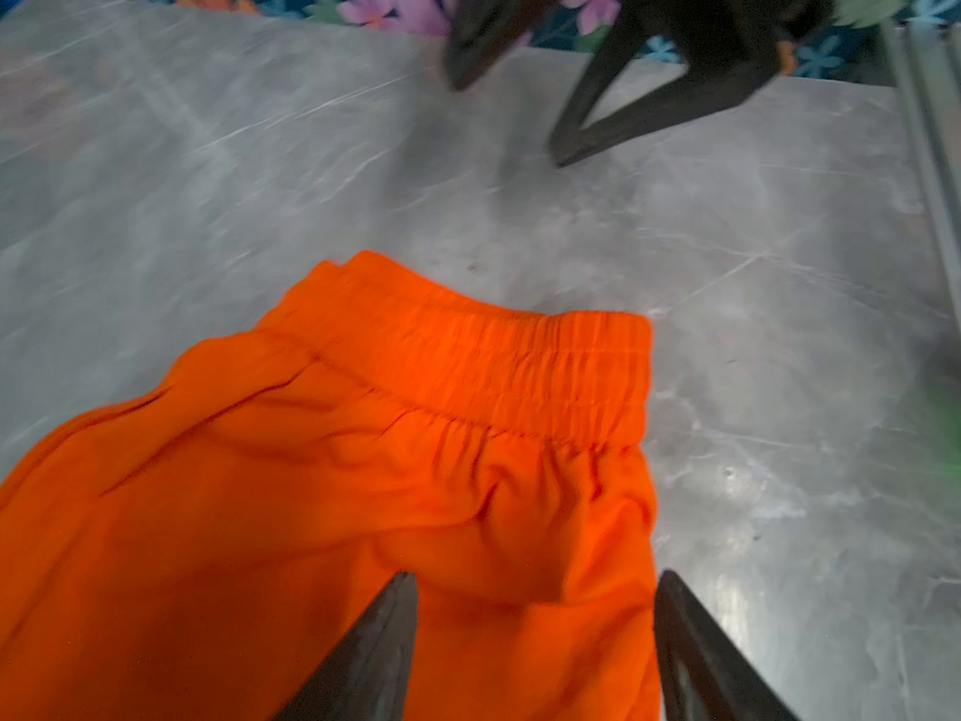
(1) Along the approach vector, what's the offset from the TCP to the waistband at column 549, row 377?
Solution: 8.2 centimetres
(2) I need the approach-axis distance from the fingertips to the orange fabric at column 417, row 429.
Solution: 8.2 centimetres
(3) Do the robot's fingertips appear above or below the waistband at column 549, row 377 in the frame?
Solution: below
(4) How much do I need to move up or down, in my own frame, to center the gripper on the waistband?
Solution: up: 1.0 centimetres
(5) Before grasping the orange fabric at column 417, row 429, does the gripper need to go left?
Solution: yes
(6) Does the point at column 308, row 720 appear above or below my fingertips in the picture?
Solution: below
